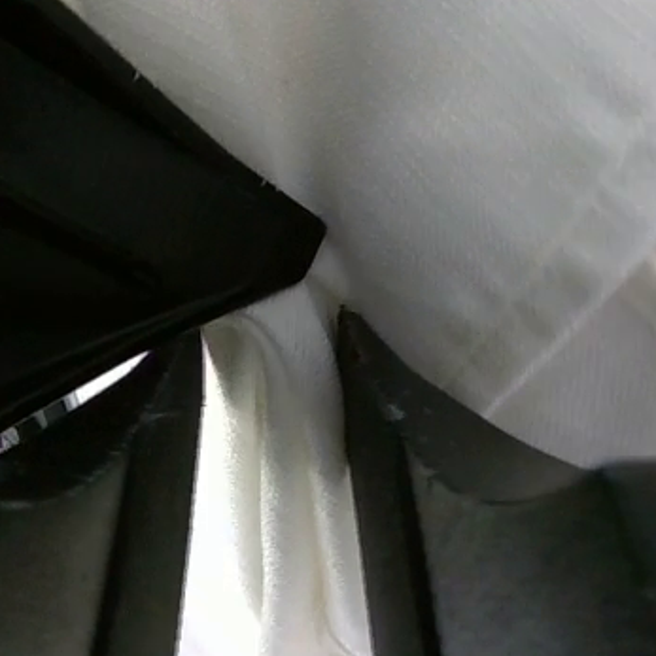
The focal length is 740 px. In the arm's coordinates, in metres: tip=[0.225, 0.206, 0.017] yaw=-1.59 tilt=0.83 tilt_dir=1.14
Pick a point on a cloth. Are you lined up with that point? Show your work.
Cloth: pixel (541, 29)
Going straight down, the gripper lands at: (270, 333)
Offset right in the picture: about 0.041 m
Offset up in the picture: about 0.068 m
Picture right, in the arm's axes = (cos(yaw), sin(yaw)) = (cos(-1.59), sin(-1.59)) = (-0.019, -1.000)
Picture up, in the arm's axes = (-sin(yaw), cos(yaw)) = (1.000, -0.019)
Move = offset right * picture right + offset up * picture up = 0.041 * (-0.019, -1.000) + 0.068 * (1.000, -0.019) = (0.067, -0.042) m
Goal = tip + move = (0.225, 0.206) + (0.067, -0.042) = (0.292, 0.164) m
Distance to move = sqrt(0.067^2 + (-0.042)^2) = 0.079 m
Lined up (within 0.02 m)? 0.079 >= 0.02, so no
